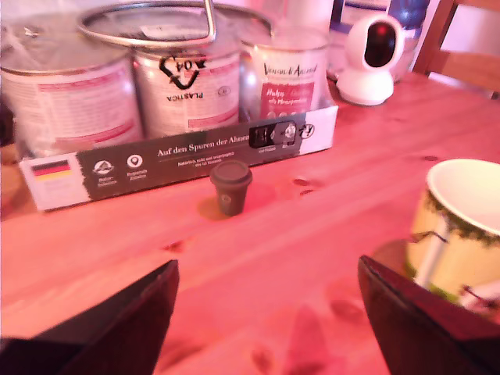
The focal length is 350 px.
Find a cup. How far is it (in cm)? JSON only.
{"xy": [231, 175], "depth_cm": 29.0}
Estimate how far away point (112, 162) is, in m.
0.305
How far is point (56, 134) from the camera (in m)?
0.279
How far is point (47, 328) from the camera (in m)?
0.220
